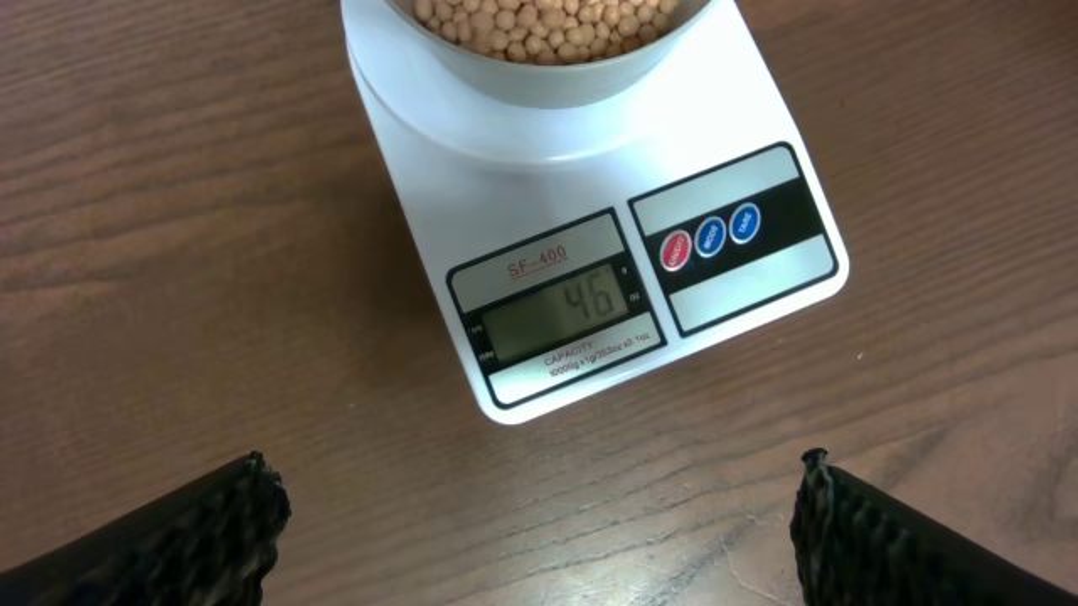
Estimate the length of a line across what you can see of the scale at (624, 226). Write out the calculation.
Actual size ≈ 15.0 cm
Edges: (408, 221), (770, 77)
Apparent size = √((770 − 408)² + (221 − 77)²) = 390 px
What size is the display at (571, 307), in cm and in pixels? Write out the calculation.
Actual size ≈ 5.1 cm
Edges: (491, 339), (618, 289)
Apparent size = √((618 − 491)² + (339 − 289)²) = 136 px
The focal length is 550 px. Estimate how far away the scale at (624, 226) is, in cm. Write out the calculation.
Distance = focal length × actual size ÷ apparent size = 550 × 15.0 ÷ 390 = 21.2 cm
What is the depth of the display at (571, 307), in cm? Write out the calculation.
Distance = focal length × actual size ÷ apparent size = 550 × 5.1 ÷ 136 = 20.6 cm
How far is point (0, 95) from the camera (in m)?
0.228
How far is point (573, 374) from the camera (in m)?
0.203
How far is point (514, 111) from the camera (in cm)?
19.3
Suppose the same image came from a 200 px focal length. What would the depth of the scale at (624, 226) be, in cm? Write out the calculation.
Distance = focal length × actual size ÷ apparent size = 200 × 15.0 ÷ 390 = 7.7 cm
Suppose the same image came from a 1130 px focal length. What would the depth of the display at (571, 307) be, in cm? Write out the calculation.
Distance = focal length × actual size ÷ apparent size = 1130 × 5.1 ÷ 136 = 42.4 cm
